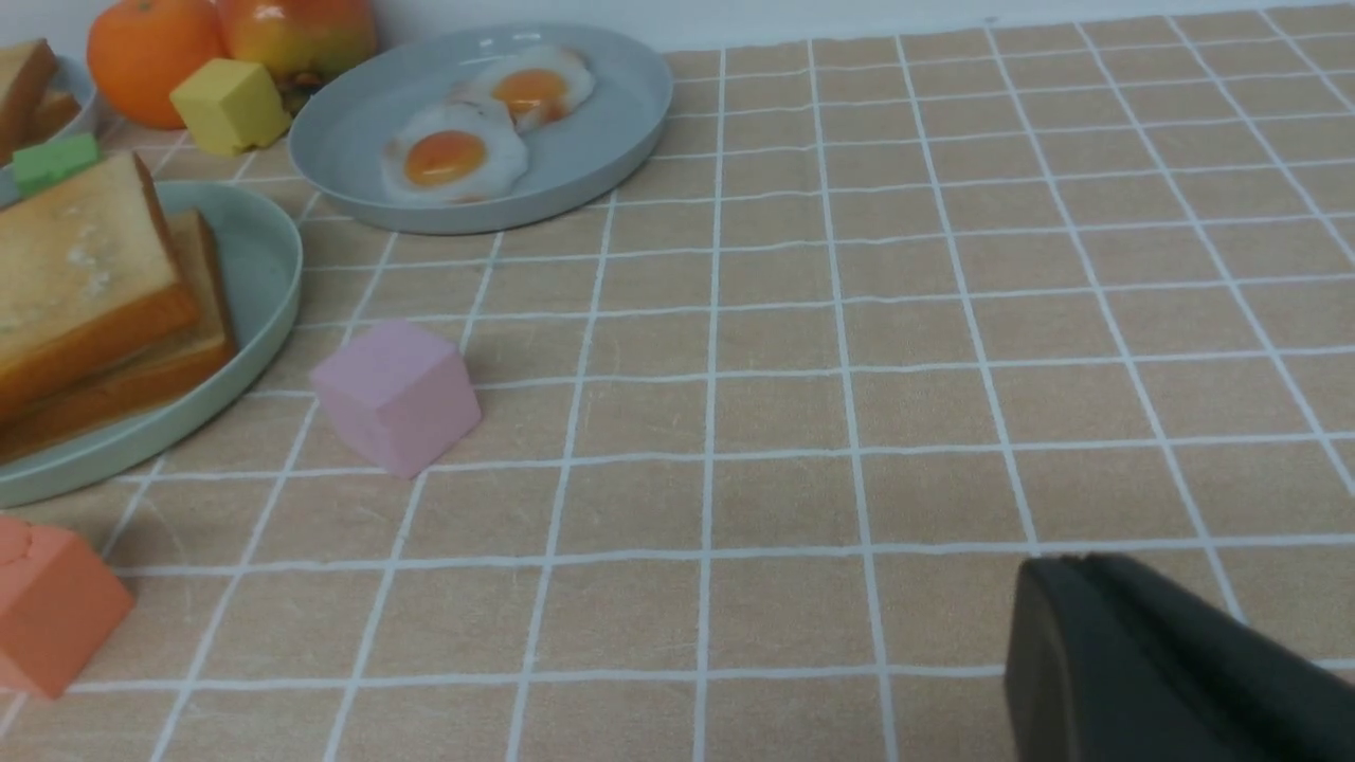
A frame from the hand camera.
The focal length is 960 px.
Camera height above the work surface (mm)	230
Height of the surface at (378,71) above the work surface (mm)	23
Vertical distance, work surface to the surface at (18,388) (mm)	35
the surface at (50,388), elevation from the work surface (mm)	30
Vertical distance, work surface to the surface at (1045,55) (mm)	0
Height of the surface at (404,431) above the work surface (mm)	19
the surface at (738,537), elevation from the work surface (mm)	0
